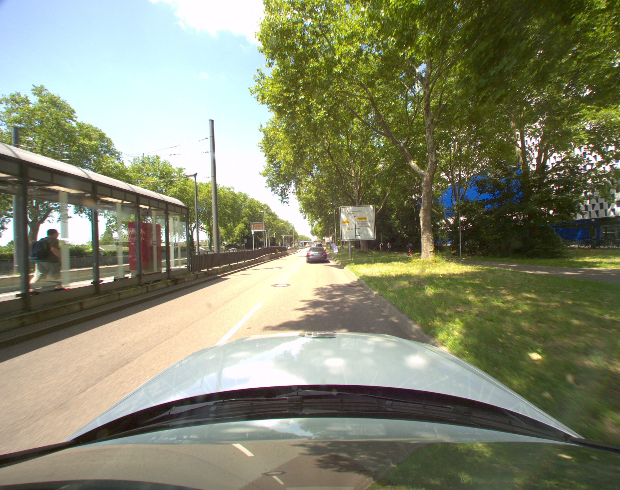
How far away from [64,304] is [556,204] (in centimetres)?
2567

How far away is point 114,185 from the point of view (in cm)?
668

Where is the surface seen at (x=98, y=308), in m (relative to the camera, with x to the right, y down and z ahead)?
(-5.12, 1.52, 5.50)

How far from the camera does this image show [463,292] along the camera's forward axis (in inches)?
223

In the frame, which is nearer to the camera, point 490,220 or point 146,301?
point 146,301

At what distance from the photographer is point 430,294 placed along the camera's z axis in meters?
5.66

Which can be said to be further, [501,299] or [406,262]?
[406,262]

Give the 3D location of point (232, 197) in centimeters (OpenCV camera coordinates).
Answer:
(-2195, -1217, 6246)

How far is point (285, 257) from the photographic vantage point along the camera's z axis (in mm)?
31044

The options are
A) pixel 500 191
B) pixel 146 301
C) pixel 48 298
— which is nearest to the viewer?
pixel 48 298

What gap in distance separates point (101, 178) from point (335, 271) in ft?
34.7

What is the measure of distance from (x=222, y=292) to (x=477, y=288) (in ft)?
24.7

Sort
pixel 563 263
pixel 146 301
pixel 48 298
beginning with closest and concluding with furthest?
1. pixel 48 298
2. pixel 146 301
3. pixel 563 263

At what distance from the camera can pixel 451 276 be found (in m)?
8.22

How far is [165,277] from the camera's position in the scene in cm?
841

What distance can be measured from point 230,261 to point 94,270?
27.9ft

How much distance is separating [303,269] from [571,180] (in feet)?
66.6

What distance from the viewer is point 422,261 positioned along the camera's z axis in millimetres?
12877

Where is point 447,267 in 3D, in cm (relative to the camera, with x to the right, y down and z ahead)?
(652, 113, 1134)

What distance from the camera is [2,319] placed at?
13.1 feet

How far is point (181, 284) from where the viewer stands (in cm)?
891

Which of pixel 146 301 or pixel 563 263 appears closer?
pixel 146 301

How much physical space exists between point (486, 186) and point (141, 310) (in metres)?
26.4
